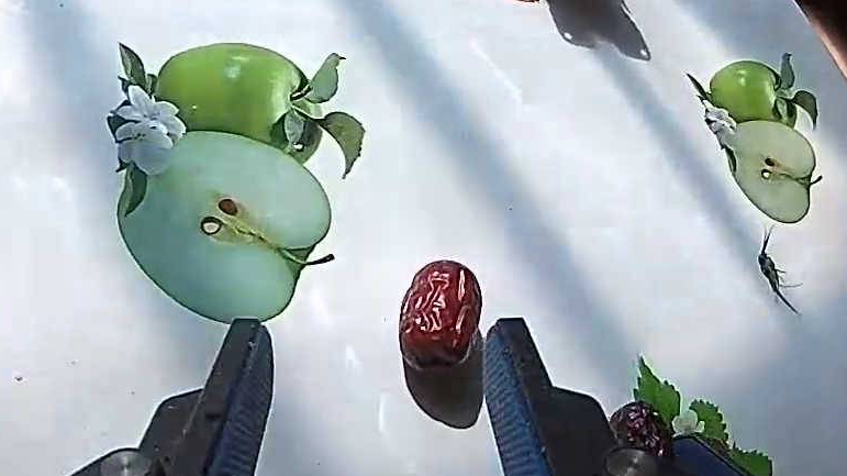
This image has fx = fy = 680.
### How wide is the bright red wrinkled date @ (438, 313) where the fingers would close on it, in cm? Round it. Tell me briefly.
The estimated width of the bright red wrinkled date @ (438, 313) is 2 cm.

